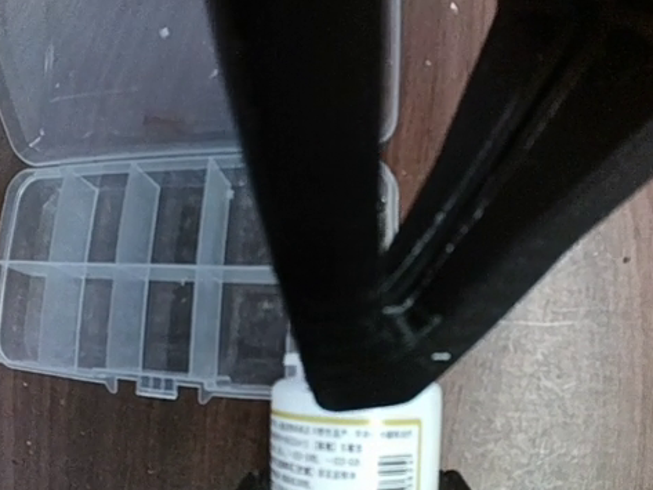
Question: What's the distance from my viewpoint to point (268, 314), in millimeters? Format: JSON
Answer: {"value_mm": 132}

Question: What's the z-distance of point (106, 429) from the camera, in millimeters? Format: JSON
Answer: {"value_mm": 128}

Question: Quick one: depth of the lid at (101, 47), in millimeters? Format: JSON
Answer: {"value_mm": 117}

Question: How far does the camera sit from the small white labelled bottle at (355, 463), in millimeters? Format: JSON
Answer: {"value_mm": 70}

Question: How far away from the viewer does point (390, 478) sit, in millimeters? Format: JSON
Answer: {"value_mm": 70}

